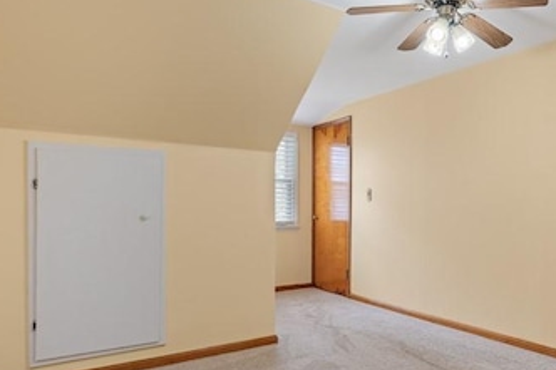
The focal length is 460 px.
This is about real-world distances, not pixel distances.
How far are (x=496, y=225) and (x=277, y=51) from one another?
84.8 inches

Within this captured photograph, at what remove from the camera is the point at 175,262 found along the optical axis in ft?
11.3

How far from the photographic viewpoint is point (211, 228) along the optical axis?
359cm

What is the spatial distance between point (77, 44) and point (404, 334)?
10.0ft

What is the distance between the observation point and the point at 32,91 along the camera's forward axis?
9.45ft

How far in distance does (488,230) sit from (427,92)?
4.80 ft

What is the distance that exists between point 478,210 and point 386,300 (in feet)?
5.13

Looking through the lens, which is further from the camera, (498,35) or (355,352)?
(355,352)

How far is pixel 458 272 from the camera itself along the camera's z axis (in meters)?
3.83

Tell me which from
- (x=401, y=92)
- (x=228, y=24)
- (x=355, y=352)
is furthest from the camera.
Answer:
(x=401, y=92)

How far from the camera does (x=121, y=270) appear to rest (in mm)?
3254

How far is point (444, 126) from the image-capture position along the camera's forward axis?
4.05 m

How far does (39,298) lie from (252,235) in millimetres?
1409

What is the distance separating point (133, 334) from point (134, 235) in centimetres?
65

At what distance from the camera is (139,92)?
307 centimetres

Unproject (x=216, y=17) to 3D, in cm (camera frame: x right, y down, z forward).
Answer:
(-31, -92, 274)

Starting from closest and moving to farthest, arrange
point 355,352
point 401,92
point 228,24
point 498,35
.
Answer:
point 498,35
point 228,24
point 355,352
point 401,92

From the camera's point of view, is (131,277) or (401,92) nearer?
(131,277)

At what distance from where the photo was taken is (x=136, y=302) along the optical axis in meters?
3.28

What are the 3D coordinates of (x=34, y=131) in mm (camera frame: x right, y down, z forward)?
(-1383, -302, 3065)

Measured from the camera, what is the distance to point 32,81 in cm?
284

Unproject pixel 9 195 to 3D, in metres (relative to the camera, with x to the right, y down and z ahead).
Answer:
(-1.49, 0.07, 3.00)
